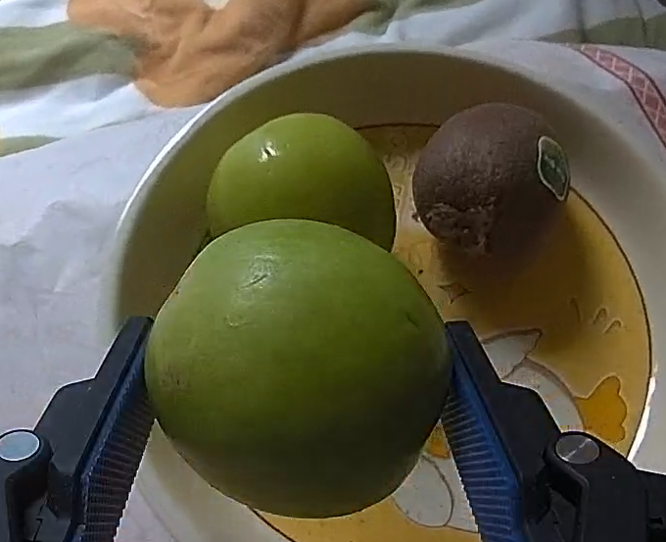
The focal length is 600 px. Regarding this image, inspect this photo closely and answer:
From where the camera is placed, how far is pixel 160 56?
1.578ft

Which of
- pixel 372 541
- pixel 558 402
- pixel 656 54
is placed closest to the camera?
pixel 372 541

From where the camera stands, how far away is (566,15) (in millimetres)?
485

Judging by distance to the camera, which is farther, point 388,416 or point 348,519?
point 348,519

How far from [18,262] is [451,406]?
16.4 cm

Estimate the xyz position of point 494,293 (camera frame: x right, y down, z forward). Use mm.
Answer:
(55, 9, 201)

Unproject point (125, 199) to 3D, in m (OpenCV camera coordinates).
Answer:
(-0.077, -0.025, 0.213)

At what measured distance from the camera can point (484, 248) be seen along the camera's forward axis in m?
0.180

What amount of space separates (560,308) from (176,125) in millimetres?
171

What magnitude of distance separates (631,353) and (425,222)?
89 millimetres

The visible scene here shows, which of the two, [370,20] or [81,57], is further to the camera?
[370,20]

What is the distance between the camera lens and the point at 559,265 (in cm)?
20.7

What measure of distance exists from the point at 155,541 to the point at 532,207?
0.151m

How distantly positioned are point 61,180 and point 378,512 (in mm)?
166

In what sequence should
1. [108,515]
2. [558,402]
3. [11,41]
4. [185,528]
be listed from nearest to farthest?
[108,515], [185,528], [558,402], [11,41]

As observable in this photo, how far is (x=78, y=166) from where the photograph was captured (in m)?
0.223

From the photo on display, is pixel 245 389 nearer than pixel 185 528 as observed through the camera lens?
Yes

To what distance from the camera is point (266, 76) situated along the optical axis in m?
0.196

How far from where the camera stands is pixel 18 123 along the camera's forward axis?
1.410ft

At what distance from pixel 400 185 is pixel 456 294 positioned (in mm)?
46

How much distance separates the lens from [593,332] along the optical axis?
0.197m

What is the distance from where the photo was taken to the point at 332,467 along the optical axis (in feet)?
0.277

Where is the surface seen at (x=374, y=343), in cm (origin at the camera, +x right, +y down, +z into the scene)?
(0.6, 1.1, 8.8)
